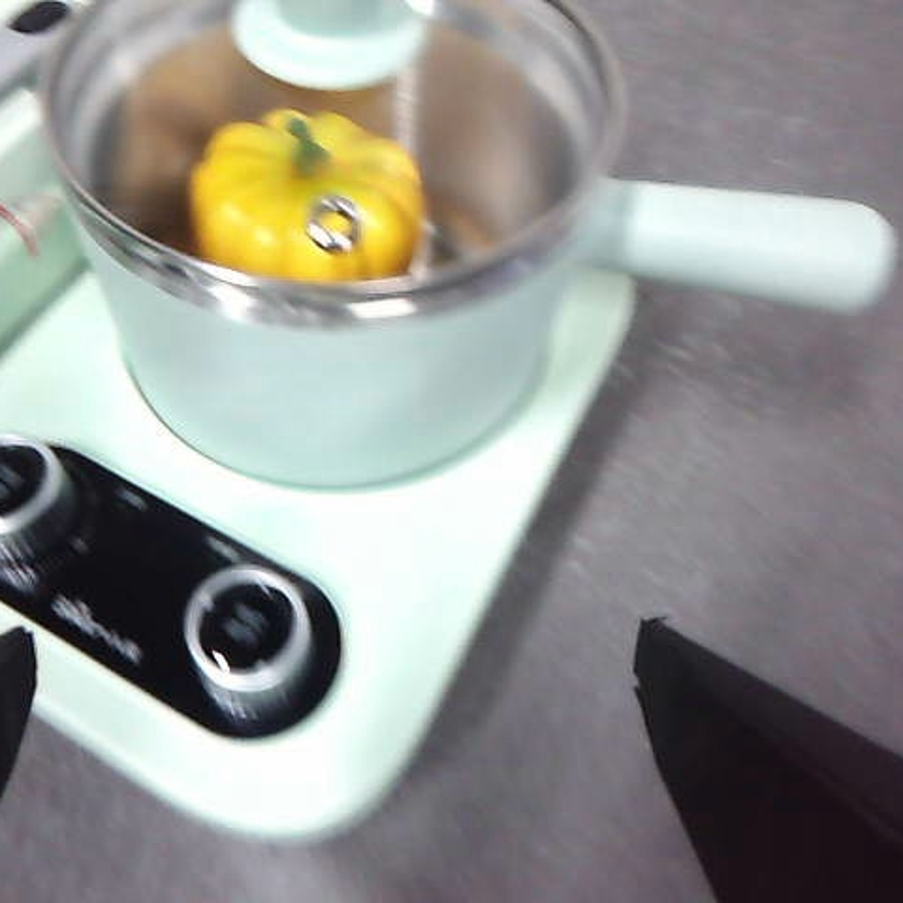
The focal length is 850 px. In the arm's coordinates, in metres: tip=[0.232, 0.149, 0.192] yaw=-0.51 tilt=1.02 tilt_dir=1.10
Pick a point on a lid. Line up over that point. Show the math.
Lid: pixel (499, 102)
Going straight down, the gripper lands at: (372, 886)
Error right in the image ≈ 0.047 m
Error up in the image ≈ 0.196 m
Image right, in the arm's axes = (cos(yaw), sin(yaw)) = (cos(-0.51), sin(-0.51)) = (0.873, -0.488)
Image up, in the arm's axes = (-sin(yaw), cos(yaw)) = (0.488, 0.873)
Move = error right · image right + error up · image up = 0.047 · (0.873, -0.488) + 0.196 · (0.488, 0.873) = (0.137, 0.148) m
Target = tip + move = (0.232, 0.149) + (0.137, 0.148) = (0.369, 0.297) m
Distance to move = √(0.137² + 0.148²) = 0.202 m
Lined up before moving (within 0.02 m)? 0.202 ≥ 0.02, so no
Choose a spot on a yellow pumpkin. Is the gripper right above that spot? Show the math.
Yellow pumpkin: pixel (303, 196)
Going straight down, the gripper lands at: (372, 886)
Error right in the image ≈ -0.015 m
Error up in the image ≈ 0.174 m
Image right, in the arm's axes = (cos(yaw), sin(yaw)) = (cos(-0.51), sin(-0.51)) = (0.873, -0.488)
Image up, in the arm's axes = (-sin(yaw), cos(yaw)) = (0.488, 0.873)
Move = error right · image right + error up · image up = -0.015 · (0.873, -0.488) + 0.174 · (0.488, 0.873) = (0.072, 0.159) m
Target = tip + move = (0.232, 0.149) + (0.072, 0.159) = (0.304, 0.308) m
Distance to move = √(0.072² + 0.159²) = 0.175 m
Lined up (within 0.02 m)? 0.175 ≥ 0.02, so no
